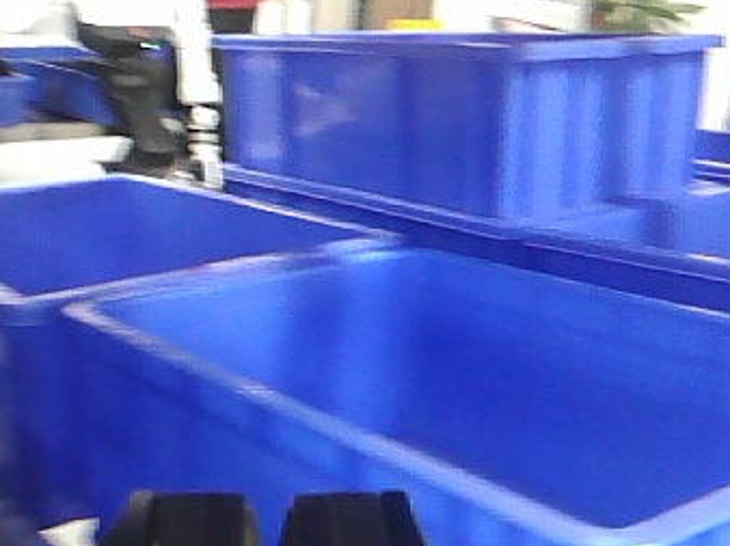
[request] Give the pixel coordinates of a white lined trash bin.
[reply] not in this picture
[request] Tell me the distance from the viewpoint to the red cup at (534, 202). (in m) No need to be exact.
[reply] not in frame
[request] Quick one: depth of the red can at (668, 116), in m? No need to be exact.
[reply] not in view
[request] Find a large blue bin and give the pixel.
[reply] (515, 411)
